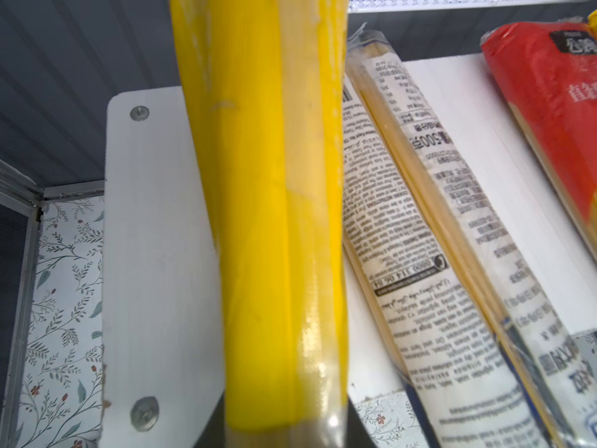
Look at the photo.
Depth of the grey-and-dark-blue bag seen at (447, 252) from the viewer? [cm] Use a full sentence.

Measured from the camera, the grey-and-dark-blue bag seen at (447, 252) is 11.8 centimetres away.

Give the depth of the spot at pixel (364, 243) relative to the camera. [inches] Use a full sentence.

Measured from the camera, the spot at pixel (364, 243) is 4.6 inches away.

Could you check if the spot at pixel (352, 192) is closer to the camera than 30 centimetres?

yep

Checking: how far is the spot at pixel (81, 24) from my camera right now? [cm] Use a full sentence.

The spot at pixel (81, 24) sits 27.7 centimetres from the camera.

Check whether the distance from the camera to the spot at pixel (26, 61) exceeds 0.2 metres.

yep

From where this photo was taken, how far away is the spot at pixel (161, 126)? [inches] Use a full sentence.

The spot at pixel (161, 126) lies at roughly 6.1 inches from the camera.

